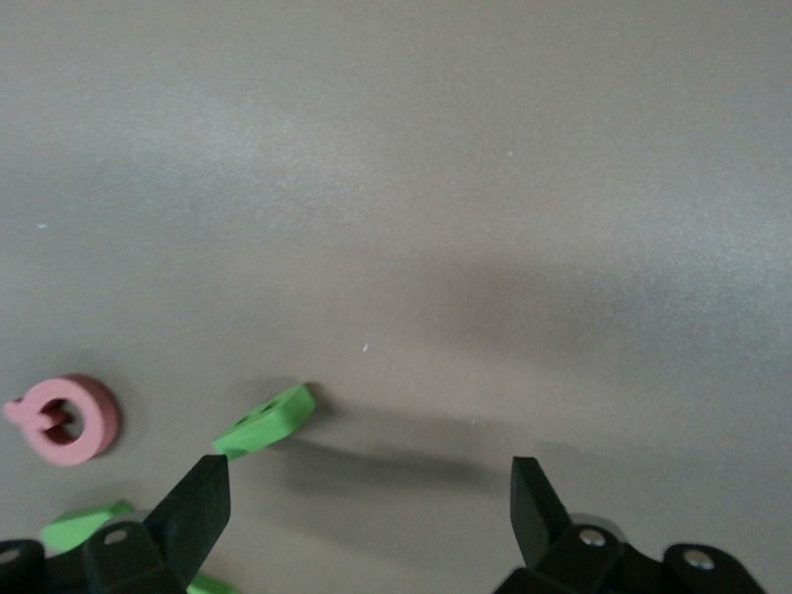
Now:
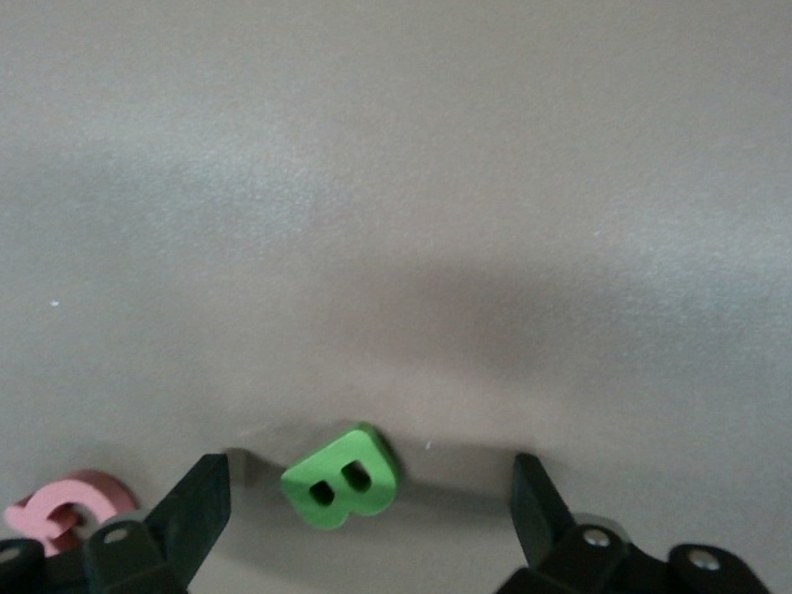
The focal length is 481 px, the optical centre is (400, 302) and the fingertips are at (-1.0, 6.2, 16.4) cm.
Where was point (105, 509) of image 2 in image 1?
[90, 407]
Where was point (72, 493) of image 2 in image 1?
[61, 389]
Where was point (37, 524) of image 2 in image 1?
[30, 417]
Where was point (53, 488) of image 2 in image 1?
[45, 385]
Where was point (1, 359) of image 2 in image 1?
out of view
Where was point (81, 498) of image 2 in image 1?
[68, 394]
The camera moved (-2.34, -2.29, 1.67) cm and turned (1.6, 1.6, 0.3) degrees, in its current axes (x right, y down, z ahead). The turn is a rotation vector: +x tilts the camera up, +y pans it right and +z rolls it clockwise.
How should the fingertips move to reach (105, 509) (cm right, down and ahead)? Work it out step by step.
Match in image 1: (90, 407)
Lens distortion: small
Corrected for the turn = (90, 407) rotated by (-1.6, -1.6, -0.3) degrees = (69, 425)
Shift in y = 425 - 509 = -84 px
Pixels from centre = 425 - 302 = 123 px
Depth = (focal length * move down - pixels from centre * move ahead) / shift = (481 * (-2.29) - 123 * 1.67) / (-84) = (-1101.49 - 205.41) / (-84) = -1306.9 / (-84) = 15.6 cm
Right of the camera ~ -9.7 cm
Down from the camera ~ 6.8 cm
Offset = (right, down, depth) - fingertips = (-9.7, 6.8, 15.6) - (-1.0, 6.2, 16.4) = (-8.7, 0.6, -0.8) cm
Between the fingers? no
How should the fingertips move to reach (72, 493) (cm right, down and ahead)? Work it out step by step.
Match in image 1: (61, 389)
Lens distortion: small
Corrected for the turn = (61, 389) rotated by (-1.6, -1.6, -0.3) degrees = (39, 407)
Shift in y = 407 - 493 = -86 px
Pixels from centre = 407 - 302 = 105 px
Depth = (focal length * move down - pixels from centre * move ahead) / shift = (481 * (-2.29) - 105 * 1.67) / (-86) = (-1101.49 - 175.35) / (-86) = -1276.84 / (-86) = 14.8 cm
Right of the camera ~ -10.2 cm
Down from the camera ~ 6.0 cm
Offset = (right, down, depth) - fingertips = (-10.2, 6.0, 14.8) - (-1.0, 6.2, 16.4) = (-9.2, -0.2, -1.6) cm
Between the fingers? no
